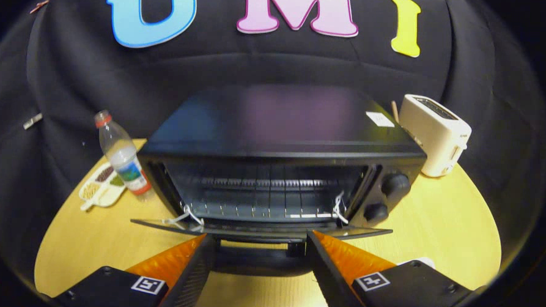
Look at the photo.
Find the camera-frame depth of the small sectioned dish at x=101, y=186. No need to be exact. around 0.36 m
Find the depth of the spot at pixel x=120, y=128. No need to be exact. around 0.27 m
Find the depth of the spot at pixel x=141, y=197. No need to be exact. around 0.34 m
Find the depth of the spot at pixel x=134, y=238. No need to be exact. around 0.27 m
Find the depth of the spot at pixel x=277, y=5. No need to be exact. around 0.39 m
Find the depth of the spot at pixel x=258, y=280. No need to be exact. around 0.23 m
